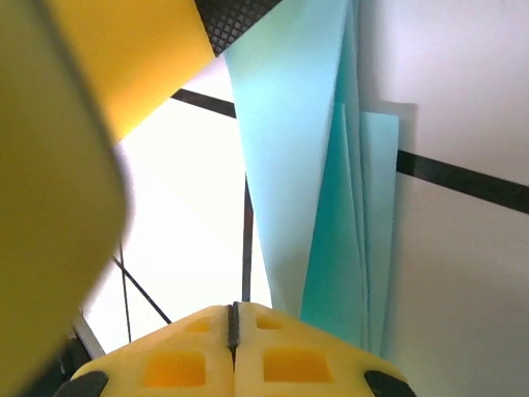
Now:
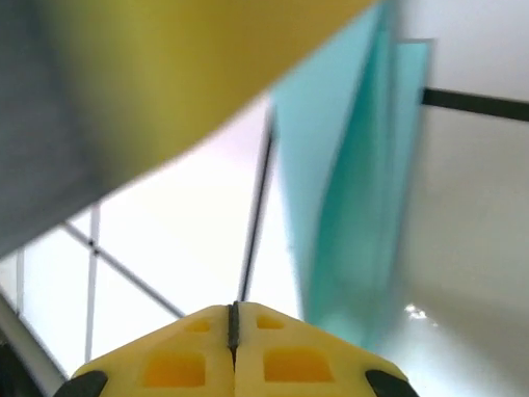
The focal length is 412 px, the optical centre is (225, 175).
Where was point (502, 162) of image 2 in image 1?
[507, 266]
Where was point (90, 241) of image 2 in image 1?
[119, 261]
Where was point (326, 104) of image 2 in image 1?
[298, 159]
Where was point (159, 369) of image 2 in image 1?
on the gripper
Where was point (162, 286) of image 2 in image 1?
[177, 319]
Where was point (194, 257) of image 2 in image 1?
[199, 298]
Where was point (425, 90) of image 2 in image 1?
[405, 156]
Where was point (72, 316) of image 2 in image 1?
[116, 326]
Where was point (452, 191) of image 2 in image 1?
[445, 289]
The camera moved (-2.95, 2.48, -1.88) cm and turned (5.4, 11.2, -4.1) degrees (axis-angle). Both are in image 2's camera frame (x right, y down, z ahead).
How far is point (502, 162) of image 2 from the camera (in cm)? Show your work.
Same point in image 1: (507, 266)
Lens distortion: small
Without the rotation = (507, 266) rotated by (-5.4, -11.2, 4.1) degrees = (399, 312)
Shift in y = 312 - 162 = 150 px
Pixels from centre = 312 - 175 = 137 px
Depth = (focal length · move down - pixels from centre · move ahead) / shift = (412 · 2.48 - 137 · (-1.88)) / 150 = (1021.76 - (-257.56)) / 150 = 1279.32 / 150 = 8.5 cm
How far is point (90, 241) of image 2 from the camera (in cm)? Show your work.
Same point in image 1: (119, 261)
Lens distortion: small
Without the rotation = (119, 261) rotated by (-5.4, -11.2, 4.1) degrees = (15, 299)
Shift in x = 15 - 90 = -75 px
Pixels from centre = 15 - 225 = -210 px
Depth = (focal length · move right - pixels from centre · move ahead) / shift = (412 · (-2.95) - (-210) · (-1.88)) / (-75) = (-1215.4 - 394.8) / (-75) = -1610.2 / (-75) = 21.5 cm
